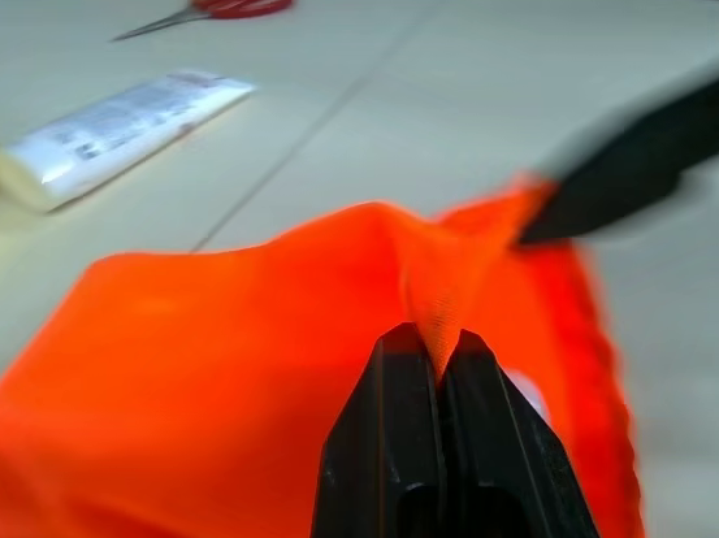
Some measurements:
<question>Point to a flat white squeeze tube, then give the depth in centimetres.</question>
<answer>(115,124), 28.1cm</answer>
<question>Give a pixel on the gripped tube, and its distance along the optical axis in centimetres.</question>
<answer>I can't tell, because I don't see any gripped tube.</answer>
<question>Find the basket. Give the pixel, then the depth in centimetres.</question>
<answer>I don't see any basket in this image.</answer>
